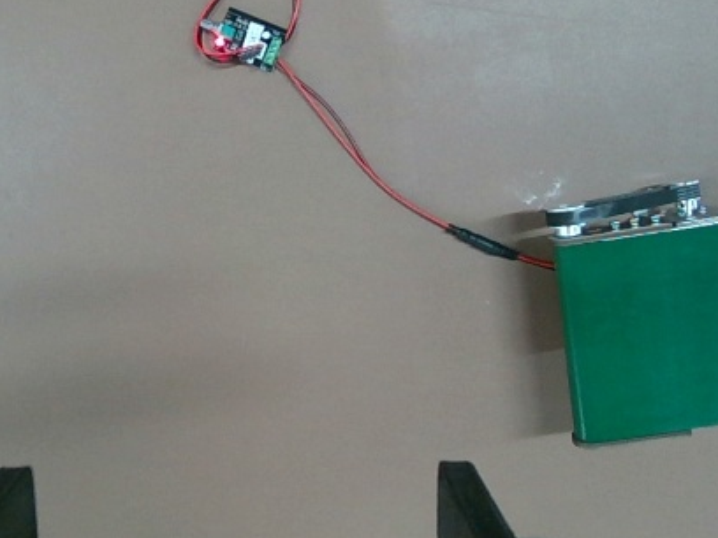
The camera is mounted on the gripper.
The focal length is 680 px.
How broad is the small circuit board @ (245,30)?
approx. 1.3 inches
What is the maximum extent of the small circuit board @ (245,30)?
approx. 2.0 inches
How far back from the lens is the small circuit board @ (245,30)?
approx. 20.7 inches
